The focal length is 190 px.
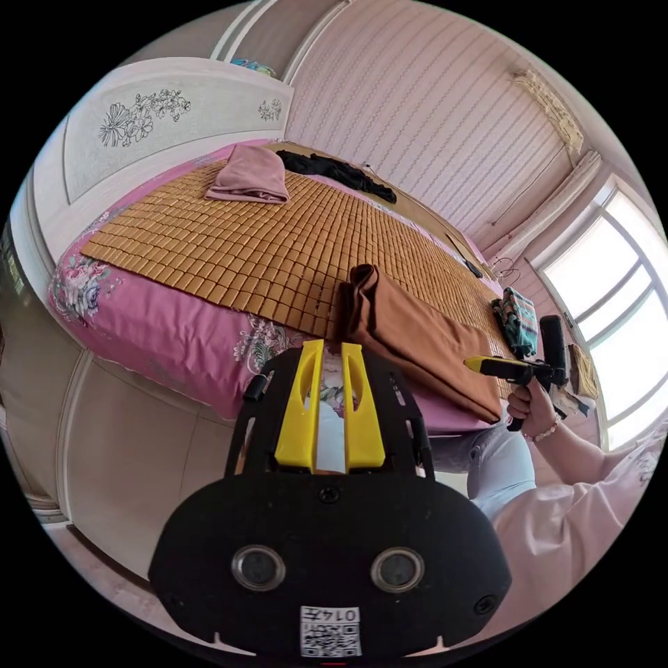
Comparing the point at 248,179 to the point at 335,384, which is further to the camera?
the point at 248,179

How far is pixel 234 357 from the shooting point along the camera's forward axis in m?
0.271

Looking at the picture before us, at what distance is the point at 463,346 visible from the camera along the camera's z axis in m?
0.471

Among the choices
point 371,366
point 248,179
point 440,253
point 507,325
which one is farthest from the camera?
point 440,253

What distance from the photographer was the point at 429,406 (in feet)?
1.212

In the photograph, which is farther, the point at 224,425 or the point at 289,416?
the point at 224,425

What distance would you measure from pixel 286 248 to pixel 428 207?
1935mm

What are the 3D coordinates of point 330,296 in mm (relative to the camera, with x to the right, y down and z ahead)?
(-12, -90, 390)

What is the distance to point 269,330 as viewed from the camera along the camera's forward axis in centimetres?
30.6

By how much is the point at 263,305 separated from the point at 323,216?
0.433 metres

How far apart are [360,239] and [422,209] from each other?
130.6 centimetres

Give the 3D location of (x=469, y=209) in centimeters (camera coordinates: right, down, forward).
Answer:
(139.8, -138.9, 149.6)

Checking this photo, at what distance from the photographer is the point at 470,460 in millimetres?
463

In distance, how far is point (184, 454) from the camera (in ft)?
1.656

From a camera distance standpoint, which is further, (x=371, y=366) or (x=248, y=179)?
(x=248, y=179)

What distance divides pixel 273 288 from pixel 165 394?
26.01 inches

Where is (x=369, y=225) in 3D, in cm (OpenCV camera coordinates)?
(12.7, -44.0, 66.8)

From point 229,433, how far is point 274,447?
0.735 metres

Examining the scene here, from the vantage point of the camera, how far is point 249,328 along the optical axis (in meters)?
0.294

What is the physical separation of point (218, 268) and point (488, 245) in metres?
2.701

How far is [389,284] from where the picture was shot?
0.371m

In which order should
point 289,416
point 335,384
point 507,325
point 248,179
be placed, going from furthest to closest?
point 507,325 > point 248,179 > point 335,384 > point 289,416

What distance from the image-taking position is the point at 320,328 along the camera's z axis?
343 millimetres
